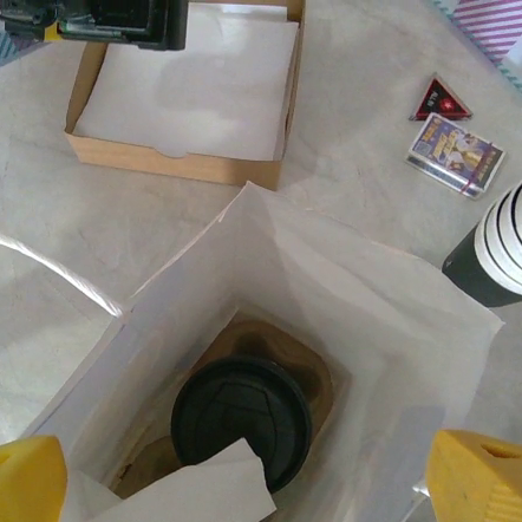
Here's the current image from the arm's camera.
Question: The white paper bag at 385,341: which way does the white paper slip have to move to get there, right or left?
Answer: Right.

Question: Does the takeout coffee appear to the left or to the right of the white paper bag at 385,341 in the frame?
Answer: Left.

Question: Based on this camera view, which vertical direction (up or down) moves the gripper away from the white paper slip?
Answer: Up.

